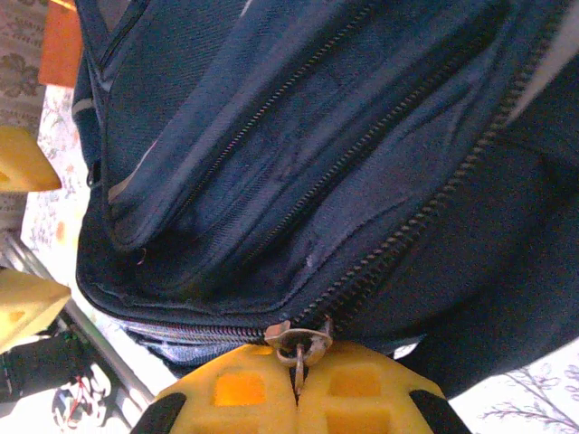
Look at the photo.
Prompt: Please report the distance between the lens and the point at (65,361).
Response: I'd say 16.6 inches.

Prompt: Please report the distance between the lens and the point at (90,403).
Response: I'd say 16.7 inches.

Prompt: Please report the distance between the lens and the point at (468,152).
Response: I'd say 3.4 inches.

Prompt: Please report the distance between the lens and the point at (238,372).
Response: I'd say 2.8 inches.

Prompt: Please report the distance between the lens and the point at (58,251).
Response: I'd say 19.6 inches.

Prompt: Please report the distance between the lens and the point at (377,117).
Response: I'd say 3.9 inches.

